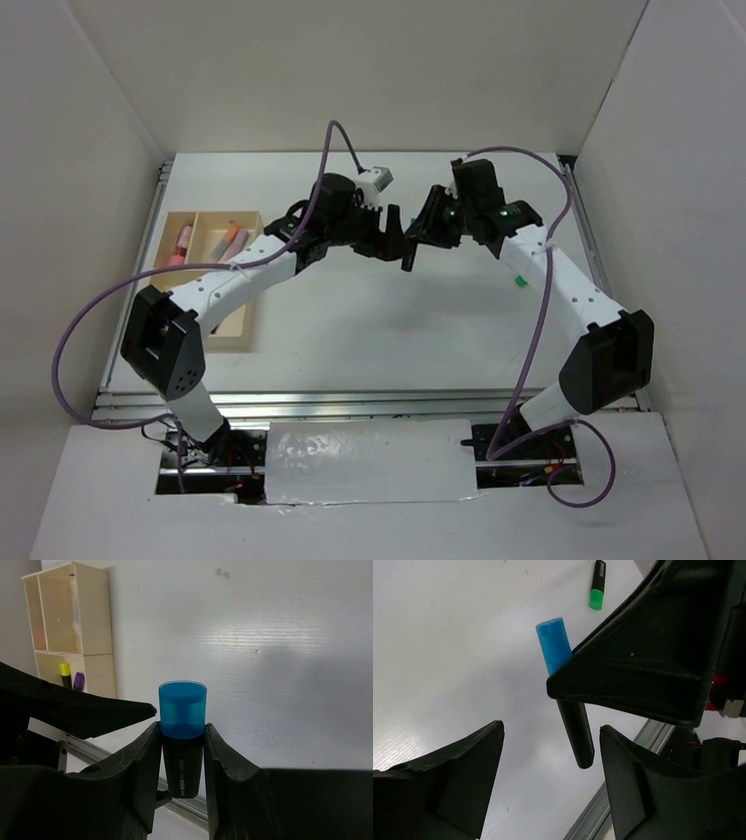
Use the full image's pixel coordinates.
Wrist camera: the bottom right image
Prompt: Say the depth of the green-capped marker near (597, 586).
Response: 437 millimeters.

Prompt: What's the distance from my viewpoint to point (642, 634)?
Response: 106 millimeters.

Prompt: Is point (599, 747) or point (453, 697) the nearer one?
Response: Point (453, 697).

